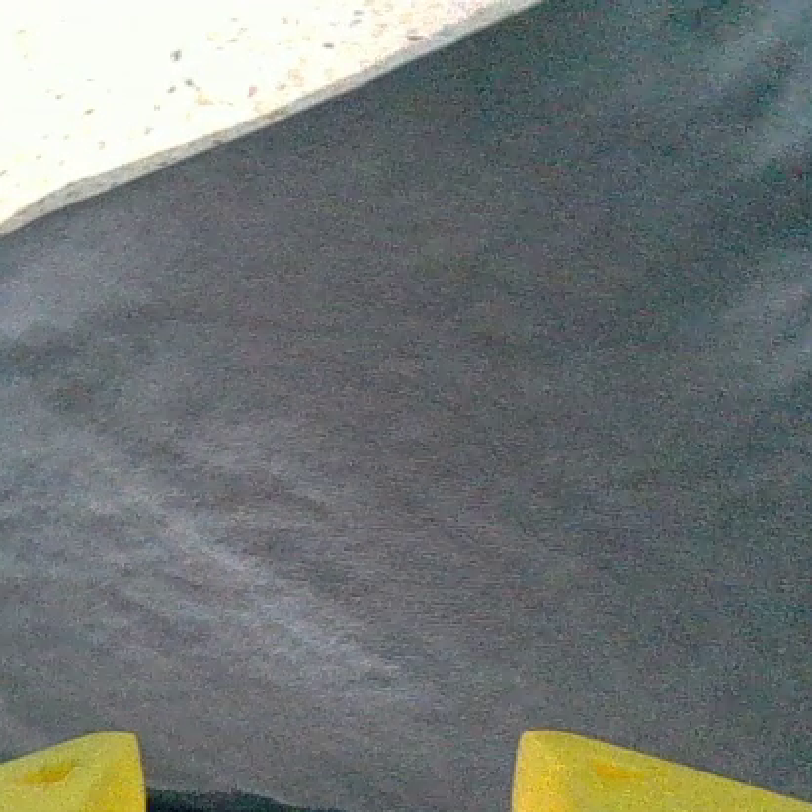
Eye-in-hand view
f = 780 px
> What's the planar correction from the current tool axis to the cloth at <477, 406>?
0.04 m to the right and 0.00 m up
